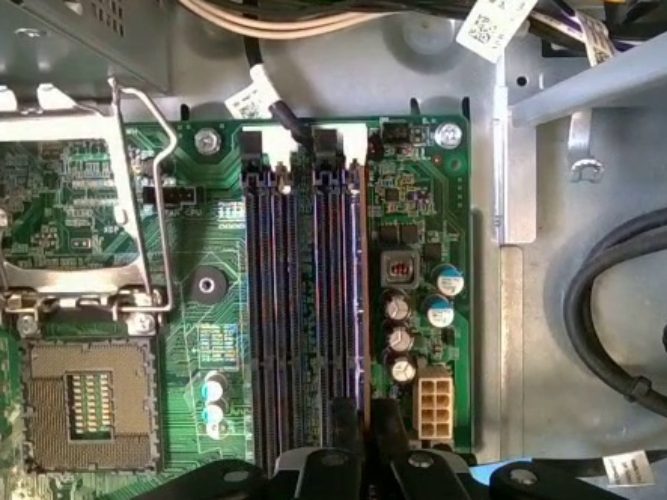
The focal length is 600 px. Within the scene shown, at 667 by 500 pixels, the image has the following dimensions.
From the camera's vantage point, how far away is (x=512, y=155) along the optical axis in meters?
0.183

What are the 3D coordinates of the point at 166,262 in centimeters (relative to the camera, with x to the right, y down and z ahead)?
(-4.9, 0.4, 17.3)

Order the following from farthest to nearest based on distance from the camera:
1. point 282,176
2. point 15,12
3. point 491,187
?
1. point 491,187
2. point 282,176
3. point 15,12

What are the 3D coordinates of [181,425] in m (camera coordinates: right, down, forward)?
(-0.047, 0.055, 0.185)

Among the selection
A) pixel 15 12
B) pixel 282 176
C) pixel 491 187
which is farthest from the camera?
pixel 491 187

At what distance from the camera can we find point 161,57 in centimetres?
17.5

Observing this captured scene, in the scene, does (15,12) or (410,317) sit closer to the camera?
(15,12)

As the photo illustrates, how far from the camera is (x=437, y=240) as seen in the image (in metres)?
0.181

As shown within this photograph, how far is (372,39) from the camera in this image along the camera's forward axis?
0.608ft

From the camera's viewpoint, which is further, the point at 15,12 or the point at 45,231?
the point at 45,231

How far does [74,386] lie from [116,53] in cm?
10.4

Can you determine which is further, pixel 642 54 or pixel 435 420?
pixel 435 420

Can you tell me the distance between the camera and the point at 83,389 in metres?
0.183

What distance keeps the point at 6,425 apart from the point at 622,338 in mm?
201

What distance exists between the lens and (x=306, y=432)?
0.176 metres

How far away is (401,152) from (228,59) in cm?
6.2

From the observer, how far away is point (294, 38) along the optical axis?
18.4cm

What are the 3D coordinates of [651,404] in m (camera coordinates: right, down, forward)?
(0.098, 0.048, 0.185)

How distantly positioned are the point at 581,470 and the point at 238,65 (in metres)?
0.169

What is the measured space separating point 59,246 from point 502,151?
139mm

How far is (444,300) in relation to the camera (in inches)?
6.88

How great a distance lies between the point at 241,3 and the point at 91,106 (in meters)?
0.053

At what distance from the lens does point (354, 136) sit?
0.531 ft
